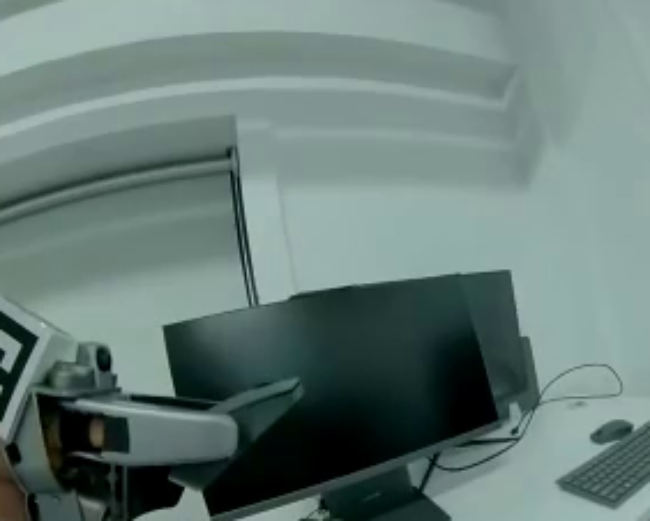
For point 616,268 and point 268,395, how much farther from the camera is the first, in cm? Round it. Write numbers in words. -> Sixty-nine centimetres.
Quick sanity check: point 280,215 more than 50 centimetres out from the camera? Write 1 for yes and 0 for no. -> 1
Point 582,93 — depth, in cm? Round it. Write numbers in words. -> One hundred one centimetres.
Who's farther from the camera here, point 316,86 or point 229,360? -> Point 316,86.
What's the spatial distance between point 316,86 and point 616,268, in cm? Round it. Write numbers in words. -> One hundred sixteen centimetres.
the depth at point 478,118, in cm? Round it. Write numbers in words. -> One hundred twenty-seven centimetres.
